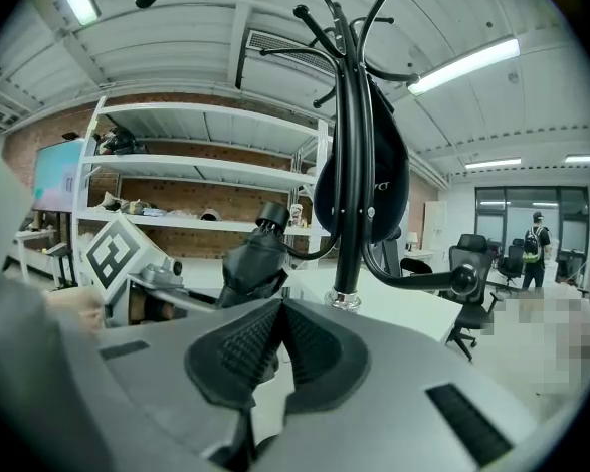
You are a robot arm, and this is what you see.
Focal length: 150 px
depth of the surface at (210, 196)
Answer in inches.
55.9 in
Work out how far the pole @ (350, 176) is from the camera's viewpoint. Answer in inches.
7.2 in
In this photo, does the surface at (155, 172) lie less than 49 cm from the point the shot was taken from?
no
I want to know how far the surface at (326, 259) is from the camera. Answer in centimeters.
197.9 cm
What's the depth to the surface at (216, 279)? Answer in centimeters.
104.5 cm
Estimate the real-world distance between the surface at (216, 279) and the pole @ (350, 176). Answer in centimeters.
116.1 cm
